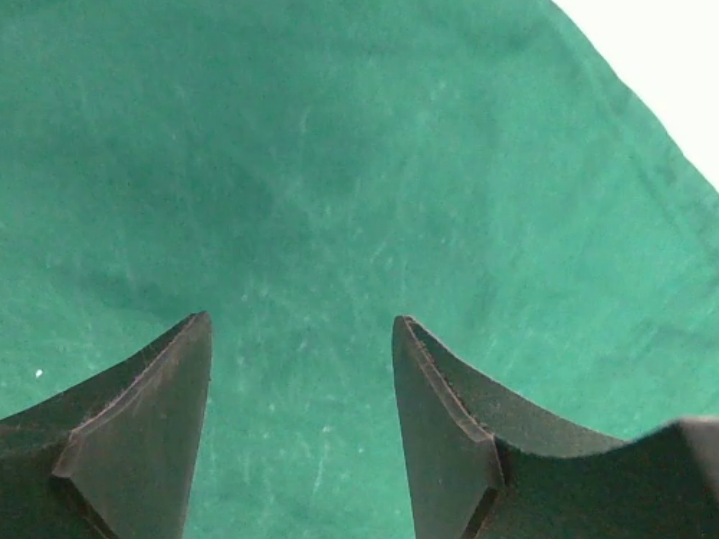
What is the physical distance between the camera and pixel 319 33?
6.65 inches

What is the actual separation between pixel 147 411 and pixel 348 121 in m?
0.12

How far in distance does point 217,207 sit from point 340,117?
4.9 centimetres

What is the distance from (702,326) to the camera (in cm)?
24.5

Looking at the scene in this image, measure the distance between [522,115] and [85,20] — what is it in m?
0.14

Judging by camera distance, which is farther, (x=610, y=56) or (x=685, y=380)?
(x=685, y=380)

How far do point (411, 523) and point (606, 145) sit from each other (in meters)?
0.17

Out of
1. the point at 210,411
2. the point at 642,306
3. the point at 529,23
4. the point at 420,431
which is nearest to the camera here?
the point at 420,431

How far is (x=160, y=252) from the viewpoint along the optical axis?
0.592 feet

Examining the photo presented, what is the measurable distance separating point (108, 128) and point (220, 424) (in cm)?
11.2

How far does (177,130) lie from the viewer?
0.554 ft

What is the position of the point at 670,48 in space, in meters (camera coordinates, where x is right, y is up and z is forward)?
(0.108, 0.077, 0.198)

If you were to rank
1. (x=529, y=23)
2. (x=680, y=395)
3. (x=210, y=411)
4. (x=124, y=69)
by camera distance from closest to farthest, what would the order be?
1. (x=124, y=69)
2. (x=529, y=23)
3. (x=210, y=411)
4. (x=680, y=395)

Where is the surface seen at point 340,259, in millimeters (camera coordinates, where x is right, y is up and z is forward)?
(-7, 4, 196)

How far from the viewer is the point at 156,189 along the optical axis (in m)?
0.17

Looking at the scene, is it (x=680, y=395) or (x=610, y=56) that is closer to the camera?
(x=610, y=56)

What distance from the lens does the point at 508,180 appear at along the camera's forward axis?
20.1 centimetres

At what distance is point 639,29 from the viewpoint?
0.19 m

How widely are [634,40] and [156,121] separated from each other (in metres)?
0.16

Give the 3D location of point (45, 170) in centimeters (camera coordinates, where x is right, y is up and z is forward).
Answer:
(-9.5, 3.0, 16.4)

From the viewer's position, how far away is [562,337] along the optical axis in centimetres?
22.9

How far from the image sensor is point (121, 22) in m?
0.15

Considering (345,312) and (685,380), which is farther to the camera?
(685,380)
